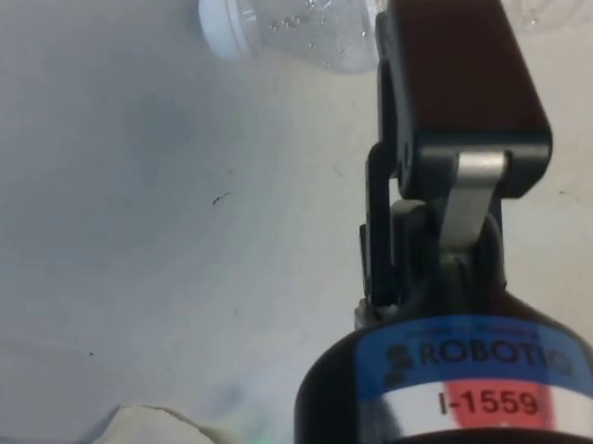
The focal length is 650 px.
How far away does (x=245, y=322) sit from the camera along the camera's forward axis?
52.6cm

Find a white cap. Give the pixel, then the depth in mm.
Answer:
[226,21], 292 mm

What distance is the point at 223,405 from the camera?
0.618 metres

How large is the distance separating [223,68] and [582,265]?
30.8 cm

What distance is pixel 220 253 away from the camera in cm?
46.6

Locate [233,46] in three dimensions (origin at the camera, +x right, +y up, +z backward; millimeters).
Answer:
(-28, 79, -298)

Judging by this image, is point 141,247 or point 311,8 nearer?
point 311,8

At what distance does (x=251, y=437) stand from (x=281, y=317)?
0.196 m

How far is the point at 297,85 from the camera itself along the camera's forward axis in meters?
0.366

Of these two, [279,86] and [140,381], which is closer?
[279,86]

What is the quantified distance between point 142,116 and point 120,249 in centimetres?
11.8

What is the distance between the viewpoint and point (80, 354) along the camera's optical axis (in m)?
0.553

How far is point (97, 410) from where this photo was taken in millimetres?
619

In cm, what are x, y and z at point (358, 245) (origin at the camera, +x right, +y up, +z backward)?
(4.4, -1.6, -46.4)

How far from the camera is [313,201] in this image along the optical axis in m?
0.431

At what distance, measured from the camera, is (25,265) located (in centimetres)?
46.9

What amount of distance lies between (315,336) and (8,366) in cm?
26.0
